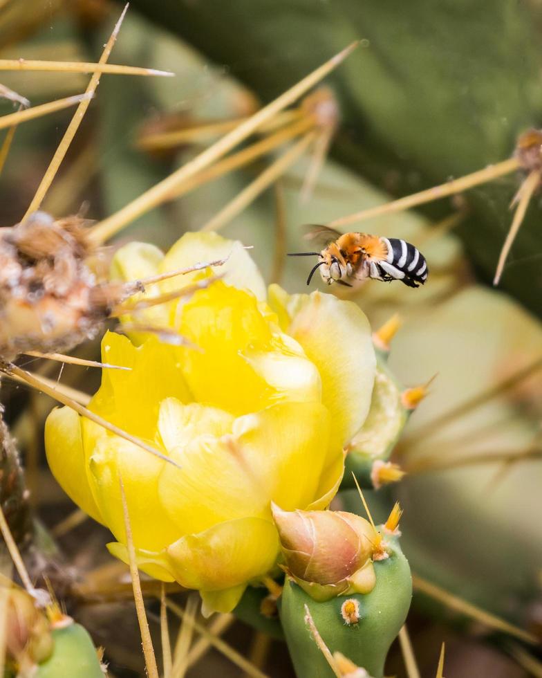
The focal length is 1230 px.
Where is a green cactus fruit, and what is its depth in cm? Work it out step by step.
Location: (377, 434)
Endpoints: (364, 487), (381, 355)
Span in pixels = sqrt((381 - 364)^2 + (487 - 355)^2) = 133 px
Physical span: about 2.2 cm
Depth = focal length * physical span / span in pixels = 1230 * 2.2 / 133 = 20.3 cm
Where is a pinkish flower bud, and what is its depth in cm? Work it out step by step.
Location: (328, 551)
Endpoints: (274, 518), (373, 578)
Span in pixels = sqrt((373 - 274)^2 + (578 - 518)^2) = 116 px
Physical span: about 1.6 cm
Depth = focal length * physical span / span in pixels = 1230 * 1.6 / 116 = 17.0 cm
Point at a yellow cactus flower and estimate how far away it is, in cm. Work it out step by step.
Location: (217, 418)
Endpoints: (145, 571), (278, 288)
Span in pixels = sqrt((278 - 145)^2 + (571 - 288)^2) = 313 px
Physical span: about 4.5 cm
Depth = focal length * physical span / span in pixels = 1230 * 4.5 / 313 = 17.7 cm
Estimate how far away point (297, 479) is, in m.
0.18
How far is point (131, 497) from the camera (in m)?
0.17
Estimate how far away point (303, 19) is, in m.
0.28
